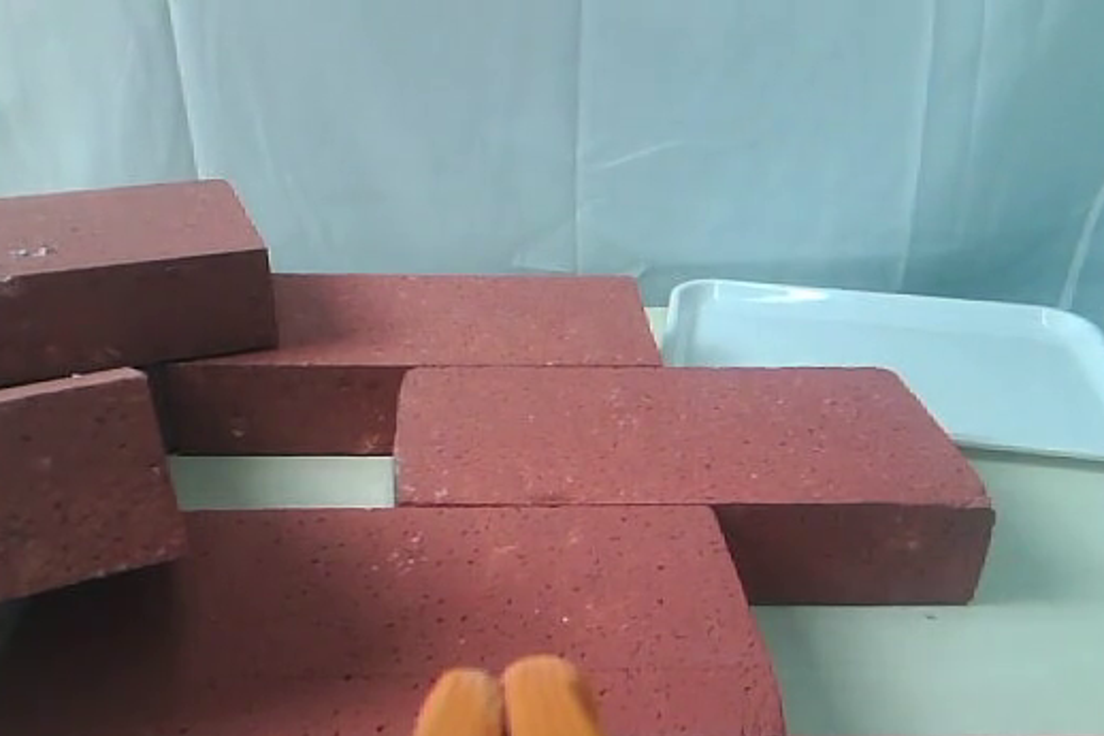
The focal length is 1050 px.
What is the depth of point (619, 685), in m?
0.32
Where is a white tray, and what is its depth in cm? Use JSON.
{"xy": [1013, 378], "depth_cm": 60.9}
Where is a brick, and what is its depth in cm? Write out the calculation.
Pixel: (847, 502)
Edge pixels: (397, 486), (983, 486)
Size in pixels = 983 - 397 = 586 px
Real size: about 23.1 cm
Depth = focal length * real size / size in pixels = 1050 * 23.1 / 586 = 41.4 cm
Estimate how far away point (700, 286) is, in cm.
70.3
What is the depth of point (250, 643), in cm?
33.0
